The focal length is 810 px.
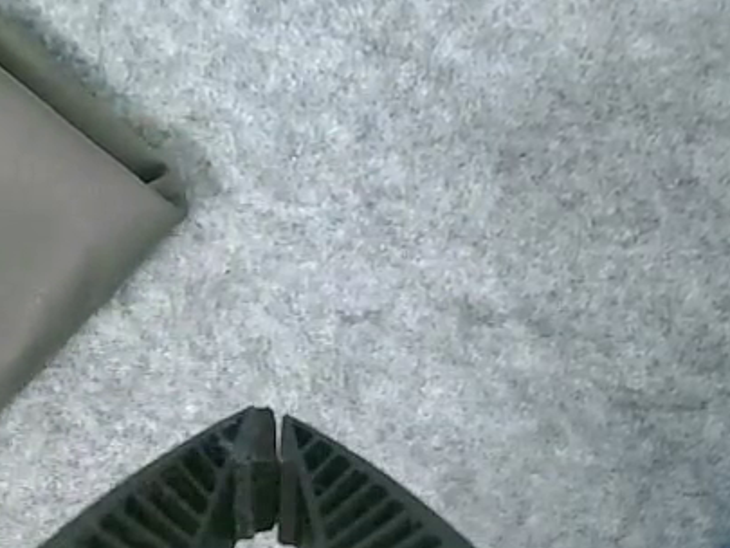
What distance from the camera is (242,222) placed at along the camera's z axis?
0.202 m

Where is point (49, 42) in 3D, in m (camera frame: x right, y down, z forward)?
(-0.074, -0.054, 0.190)

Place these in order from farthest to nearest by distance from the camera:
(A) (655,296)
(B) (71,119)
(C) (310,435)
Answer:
(A) (655,296) > (B) (71,119) > (C) (310,435)

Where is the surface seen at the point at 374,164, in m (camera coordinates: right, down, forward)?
(0.002, -0.027, 0.202)

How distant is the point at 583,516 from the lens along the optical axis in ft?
0.747

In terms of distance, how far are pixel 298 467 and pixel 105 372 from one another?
0.108 metres

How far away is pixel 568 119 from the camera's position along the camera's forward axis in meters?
0.203

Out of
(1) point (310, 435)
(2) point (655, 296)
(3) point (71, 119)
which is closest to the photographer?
(1) point (310, 435)

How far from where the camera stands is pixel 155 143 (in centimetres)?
19.7

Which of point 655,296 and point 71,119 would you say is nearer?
point 71,119

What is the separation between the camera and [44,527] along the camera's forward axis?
21.7 centimetres

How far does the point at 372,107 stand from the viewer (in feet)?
0.652

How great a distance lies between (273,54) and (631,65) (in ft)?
0.283

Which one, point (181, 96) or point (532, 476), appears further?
point (532, 476)

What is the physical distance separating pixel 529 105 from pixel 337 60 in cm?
4.8

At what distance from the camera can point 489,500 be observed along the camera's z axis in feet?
0.737

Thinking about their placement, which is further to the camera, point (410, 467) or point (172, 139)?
point (410, 467)

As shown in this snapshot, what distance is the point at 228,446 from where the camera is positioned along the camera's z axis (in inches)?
4.83

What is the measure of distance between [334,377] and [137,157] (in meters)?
0.075

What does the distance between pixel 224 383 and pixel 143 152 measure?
0.205 feet

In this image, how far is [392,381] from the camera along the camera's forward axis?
21.5cm

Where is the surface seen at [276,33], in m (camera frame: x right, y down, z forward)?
(-0.021, -0.057, 0.193)
